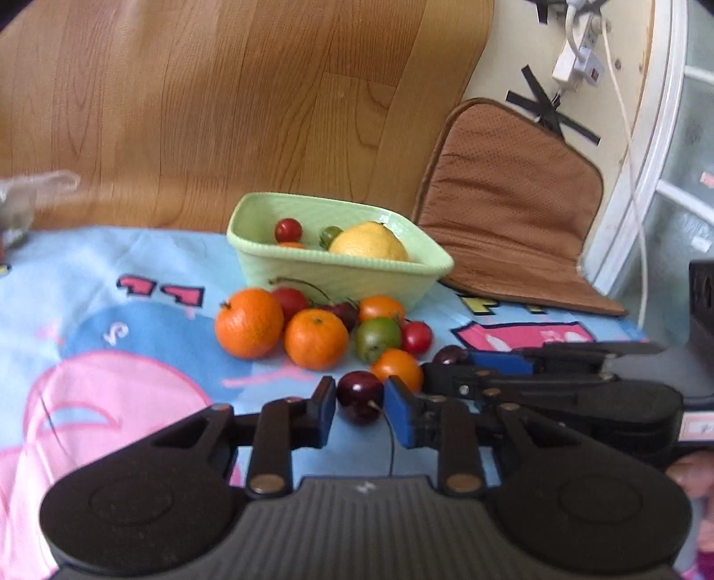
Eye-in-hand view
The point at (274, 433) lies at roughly 80 millimetres from the camera.
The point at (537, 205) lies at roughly 442 millimetres from the camera.
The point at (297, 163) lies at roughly 358 millimetres from the camera.
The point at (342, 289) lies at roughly 224 millimetres from the camera.
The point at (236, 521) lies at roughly 46 millimetres from the camera.
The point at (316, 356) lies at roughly 176 millimetres from the camera.
